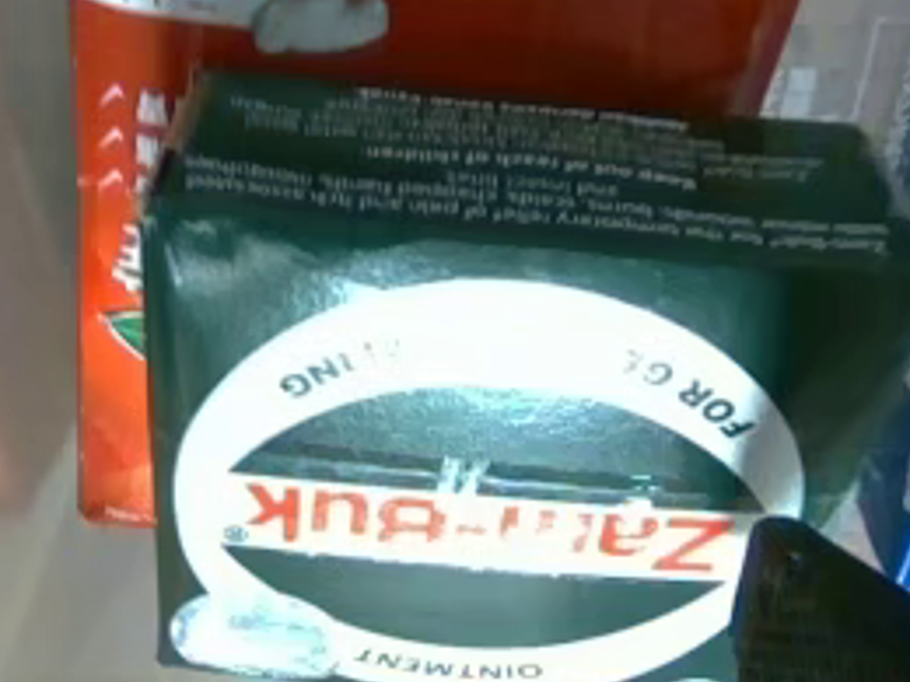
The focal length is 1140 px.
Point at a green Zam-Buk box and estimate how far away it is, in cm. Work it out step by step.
Pixel: (540, 323)
Edge pixels: (153, 372), (865, 433)
Size in pixels = √((865 - 153)² + (433 - 372)²) = 715 px
Physical size ≈ 6.4 cm
Distance = focal length · physical size / size in pixels = 1140 · 6.4 / 715 = 10.2 cm
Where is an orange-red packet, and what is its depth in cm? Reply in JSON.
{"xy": [649, 40], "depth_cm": 11.3}
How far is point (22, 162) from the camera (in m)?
0.163
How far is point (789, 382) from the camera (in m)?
0.099
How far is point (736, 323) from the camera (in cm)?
9.7
